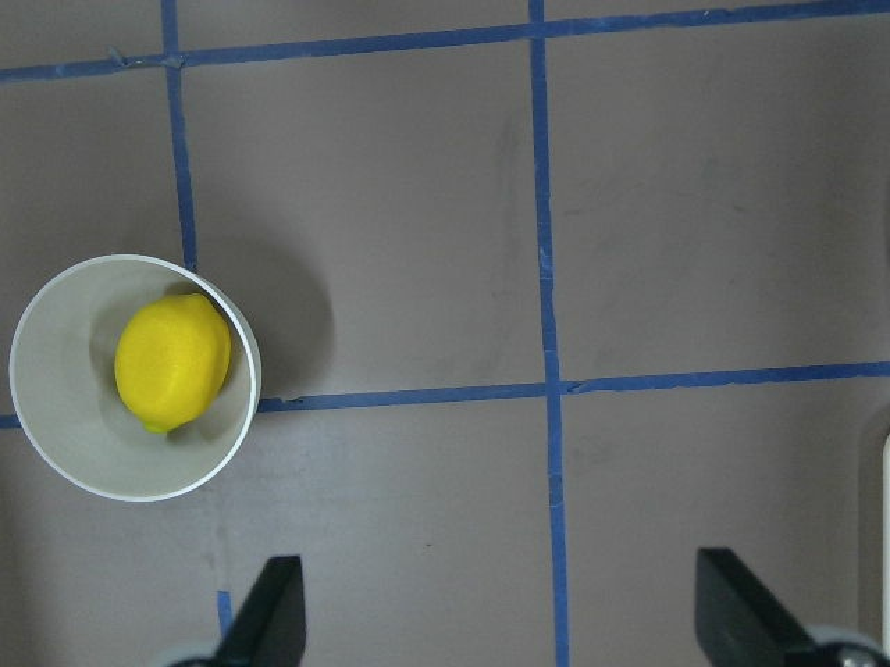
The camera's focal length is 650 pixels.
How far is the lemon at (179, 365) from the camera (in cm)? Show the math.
True size ≈ 7.2 cm
Edges: (132, 318), (213, 399)
Size in the image = √((213 - 132)² + (399 - 318)²) = 115 px
Depth = focal length × true size / size in the image = 650 × 7.2 / 115 = 40.7 cm
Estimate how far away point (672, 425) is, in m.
0.45
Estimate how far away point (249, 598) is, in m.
0.12
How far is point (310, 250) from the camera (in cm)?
44.7
